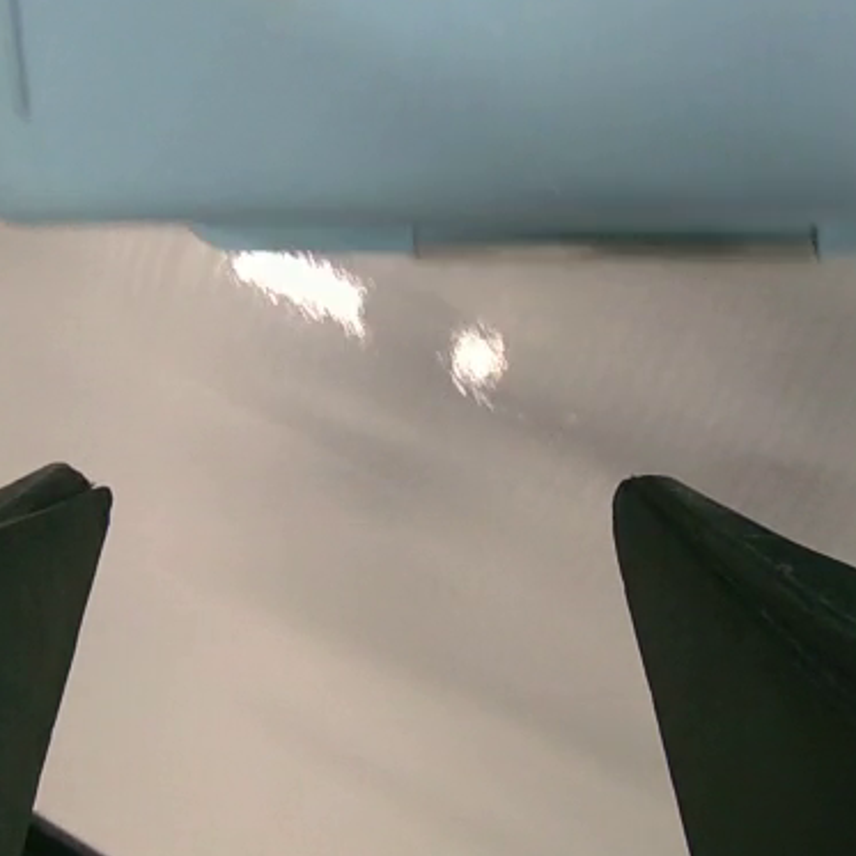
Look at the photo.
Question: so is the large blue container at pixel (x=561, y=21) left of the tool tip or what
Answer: No

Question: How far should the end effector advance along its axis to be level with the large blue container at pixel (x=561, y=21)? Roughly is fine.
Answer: About 2 centimeters

